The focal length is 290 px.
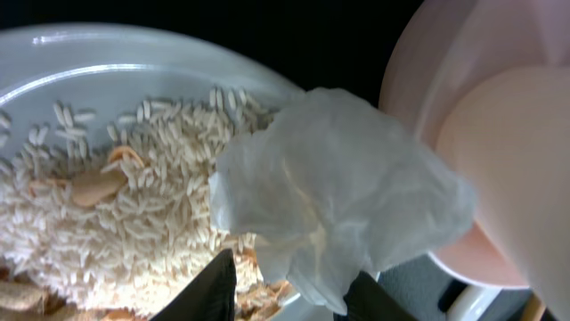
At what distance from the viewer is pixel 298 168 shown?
0.073 metres

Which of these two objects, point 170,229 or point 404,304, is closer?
point 170,229

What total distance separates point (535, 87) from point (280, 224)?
90 millimetres

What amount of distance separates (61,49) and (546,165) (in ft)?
0.426

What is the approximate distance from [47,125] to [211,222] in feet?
0.209

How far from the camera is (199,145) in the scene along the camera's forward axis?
0.339 ft

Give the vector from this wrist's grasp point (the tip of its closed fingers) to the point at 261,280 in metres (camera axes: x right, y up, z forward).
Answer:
(-0.010, -0.018, 0.030)

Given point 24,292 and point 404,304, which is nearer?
point 24,292

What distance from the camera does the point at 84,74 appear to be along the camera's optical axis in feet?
0.291

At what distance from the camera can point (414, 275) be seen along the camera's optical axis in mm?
162

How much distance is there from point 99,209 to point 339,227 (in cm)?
8.4

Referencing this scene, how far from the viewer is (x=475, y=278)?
0.096m

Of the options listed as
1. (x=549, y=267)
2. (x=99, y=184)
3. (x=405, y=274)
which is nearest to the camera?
(x=549, y=267)

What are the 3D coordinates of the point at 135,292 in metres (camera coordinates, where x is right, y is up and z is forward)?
(-0.058, -0.051, 0.110)

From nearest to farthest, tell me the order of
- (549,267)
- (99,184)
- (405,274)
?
(549,267) → (99,184) → (405,274)

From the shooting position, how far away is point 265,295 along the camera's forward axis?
0.133 m

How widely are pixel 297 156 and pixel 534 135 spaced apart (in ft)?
0.219

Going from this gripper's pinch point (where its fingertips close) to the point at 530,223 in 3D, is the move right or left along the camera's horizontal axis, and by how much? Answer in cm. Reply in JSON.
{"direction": "right", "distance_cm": 6.3}

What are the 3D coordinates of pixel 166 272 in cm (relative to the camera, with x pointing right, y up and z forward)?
(-4.5, -4.2, 10.7)

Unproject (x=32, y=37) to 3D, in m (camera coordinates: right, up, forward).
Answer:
(-0.062, 0.030, 0.071)

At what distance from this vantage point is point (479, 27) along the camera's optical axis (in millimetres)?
102

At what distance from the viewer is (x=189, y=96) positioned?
0.322ft

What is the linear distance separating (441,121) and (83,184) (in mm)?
134

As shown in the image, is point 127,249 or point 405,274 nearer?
point 127,249

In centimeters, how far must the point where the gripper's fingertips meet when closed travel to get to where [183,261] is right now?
4.0

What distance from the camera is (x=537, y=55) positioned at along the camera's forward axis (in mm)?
111

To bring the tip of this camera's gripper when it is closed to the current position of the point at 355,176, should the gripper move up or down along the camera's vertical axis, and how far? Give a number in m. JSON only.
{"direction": "up", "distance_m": 0.030}
